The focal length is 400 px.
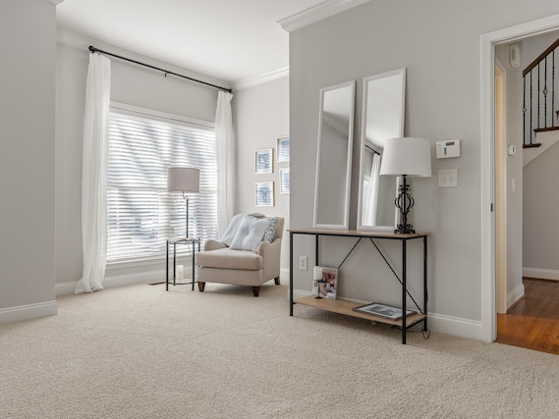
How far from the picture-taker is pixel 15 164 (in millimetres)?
3248

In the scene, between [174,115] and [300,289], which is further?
[174,115]

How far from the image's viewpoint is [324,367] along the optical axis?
227cm

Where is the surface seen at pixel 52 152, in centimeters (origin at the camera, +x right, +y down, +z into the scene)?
(-199, -50, 347)

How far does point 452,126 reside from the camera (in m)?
2.85

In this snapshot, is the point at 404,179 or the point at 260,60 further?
the point at 260,60

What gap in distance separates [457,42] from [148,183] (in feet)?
12.2

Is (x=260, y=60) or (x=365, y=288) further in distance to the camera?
(x=260, y=60)

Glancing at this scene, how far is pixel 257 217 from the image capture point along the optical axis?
4868 millimetres

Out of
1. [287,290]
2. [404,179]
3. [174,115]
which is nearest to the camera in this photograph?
[404,179]

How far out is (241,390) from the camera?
1.99 meters

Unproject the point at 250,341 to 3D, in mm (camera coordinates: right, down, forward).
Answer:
(-202, 908, 2706)

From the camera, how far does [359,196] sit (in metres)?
3.28

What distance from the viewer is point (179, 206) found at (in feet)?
17.4

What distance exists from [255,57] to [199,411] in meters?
4.18

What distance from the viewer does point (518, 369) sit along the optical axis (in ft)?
7.33

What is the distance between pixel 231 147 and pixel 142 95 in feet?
4.59

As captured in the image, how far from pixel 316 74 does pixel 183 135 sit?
237 cm

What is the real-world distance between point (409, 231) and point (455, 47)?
137cm

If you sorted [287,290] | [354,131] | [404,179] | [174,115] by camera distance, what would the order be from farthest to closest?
[174,115], [287,290], [354,131], [404,179]

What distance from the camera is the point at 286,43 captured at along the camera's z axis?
447 cm

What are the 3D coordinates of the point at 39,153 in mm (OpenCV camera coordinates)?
(-2051, -479, 3389)

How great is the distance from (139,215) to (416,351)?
11.9ft
